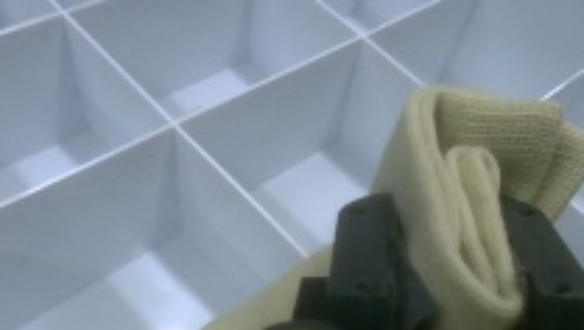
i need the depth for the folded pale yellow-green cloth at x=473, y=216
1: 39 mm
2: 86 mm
2: 86 mm

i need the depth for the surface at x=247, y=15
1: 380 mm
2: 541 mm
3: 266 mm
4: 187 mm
3: 266 mm

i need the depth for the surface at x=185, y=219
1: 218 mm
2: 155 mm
1: 218 mm

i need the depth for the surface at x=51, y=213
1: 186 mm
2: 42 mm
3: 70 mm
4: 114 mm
1: 186 mm

